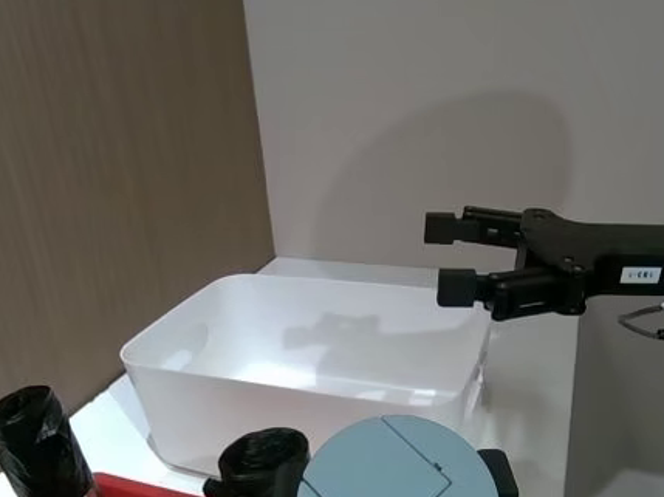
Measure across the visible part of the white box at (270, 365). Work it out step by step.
Actual size ≈ 32.6 cm
Edge pixels: (136, 390), (488, 325)
Apparent size = √((488 − 136)² + (390 − 325)²) = 358 px
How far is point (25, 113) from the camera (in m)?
0.558
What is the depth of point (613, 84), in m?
0.761
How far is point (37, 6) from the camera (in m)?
0.560
